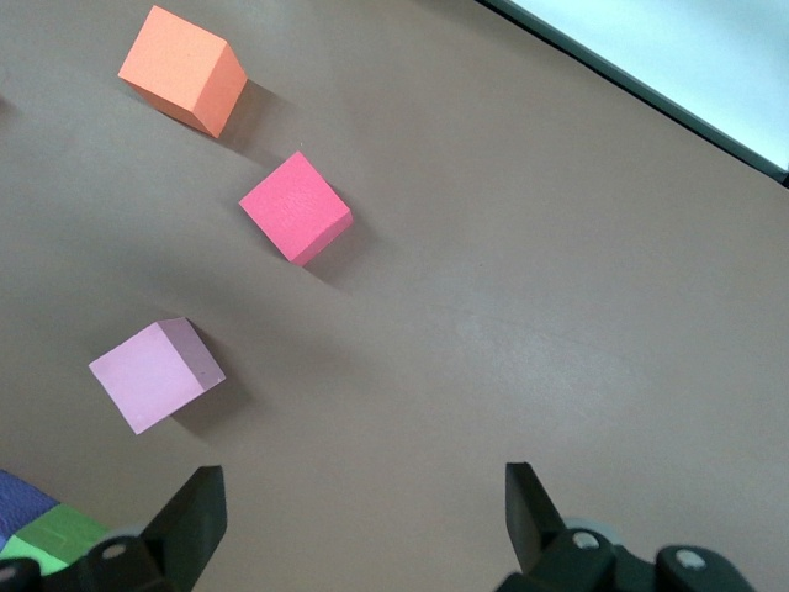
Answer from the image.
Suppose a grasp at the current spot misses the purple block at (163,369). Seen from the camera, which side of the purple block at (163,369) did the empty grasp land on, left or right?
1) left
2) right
2
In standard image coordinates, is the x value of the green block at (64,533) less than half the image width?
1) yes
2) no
1
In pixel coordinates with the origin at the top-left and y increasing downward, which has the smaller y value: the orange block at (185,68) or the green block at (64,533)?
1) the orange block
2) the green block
1
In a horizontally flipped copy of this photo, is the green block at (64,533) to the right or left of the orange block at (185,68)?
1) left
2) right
2
